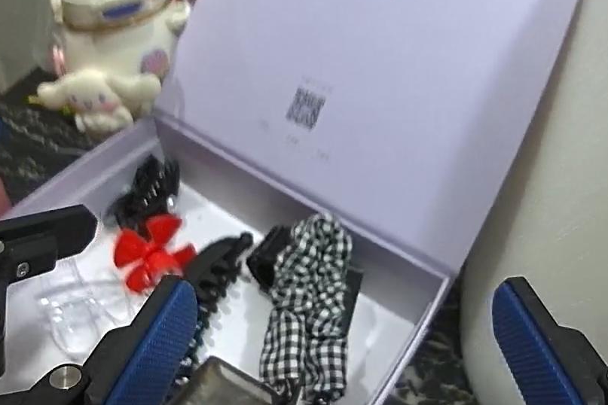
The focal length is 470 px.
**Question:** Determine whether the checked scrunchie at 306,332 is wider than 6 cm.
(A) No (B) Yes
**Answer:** (A)

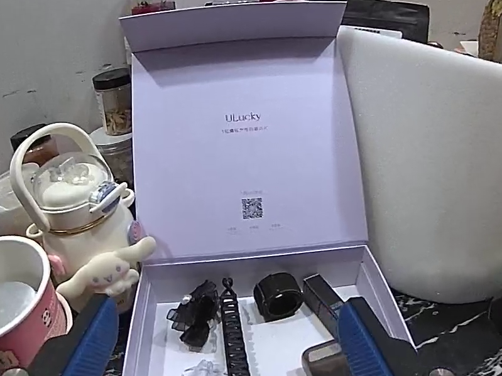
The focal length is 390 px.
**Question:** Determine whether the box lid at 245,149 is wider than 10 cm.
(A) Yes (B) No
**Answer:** (A)

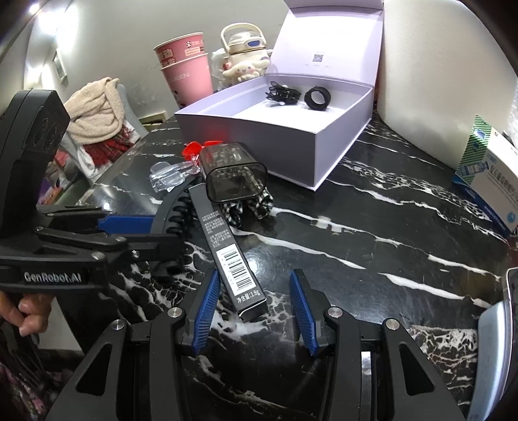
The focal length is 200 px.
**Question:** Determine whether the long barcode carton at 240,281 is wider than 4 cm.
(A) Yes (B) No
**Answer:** (B)

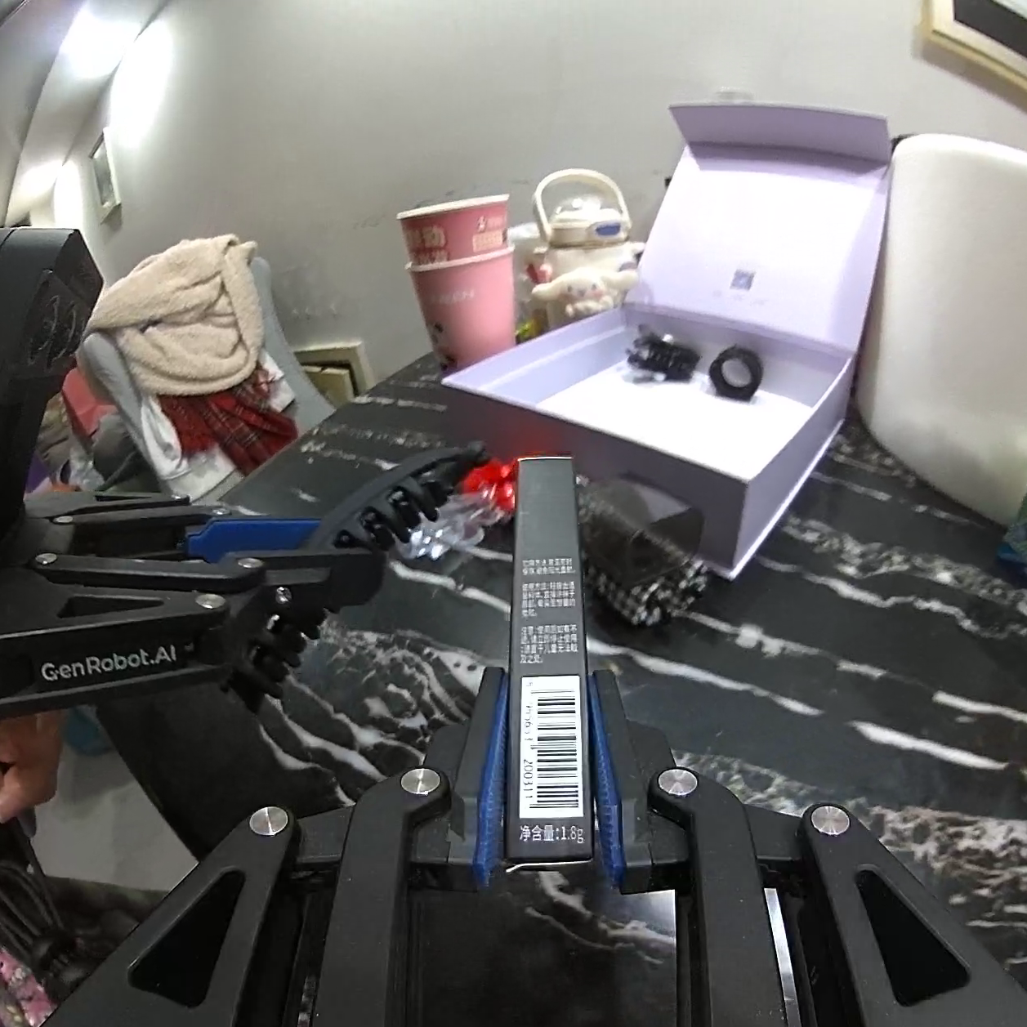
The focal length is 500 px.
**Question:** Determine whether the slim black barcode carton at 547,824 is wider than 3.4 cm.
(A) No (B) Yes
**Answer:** (A)

